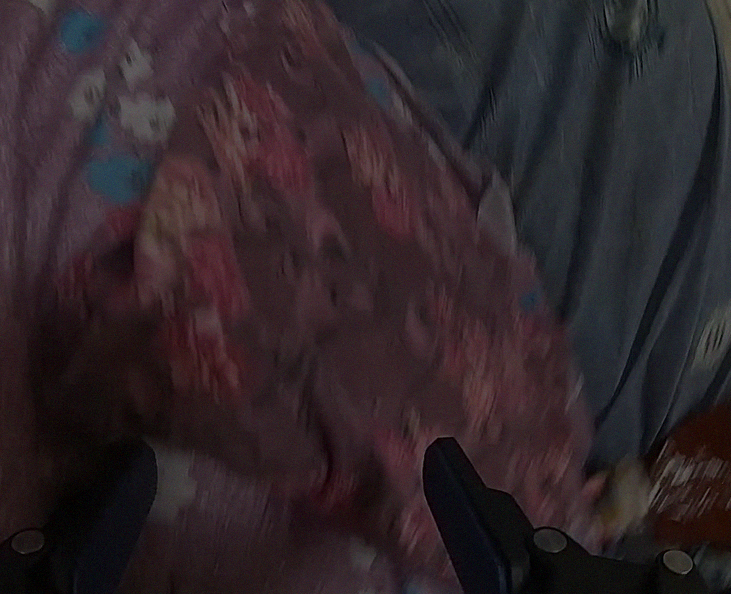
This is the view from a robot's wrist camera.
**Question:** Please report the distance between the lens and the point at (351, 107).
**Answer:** around 0.205m

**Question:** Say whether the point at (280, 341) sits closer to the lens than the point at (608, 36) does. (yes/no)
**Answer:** yes

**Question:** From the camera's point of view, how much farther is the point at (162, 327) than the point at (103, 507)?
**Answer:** around 0.032m

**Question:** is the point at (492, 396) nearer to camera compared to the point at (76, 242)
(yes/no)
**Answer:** no

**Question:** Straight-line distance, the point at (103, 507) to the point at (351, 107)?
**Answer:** around 0.187m

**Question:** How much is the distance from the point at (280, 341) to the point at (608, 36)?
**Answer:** around 0.446m

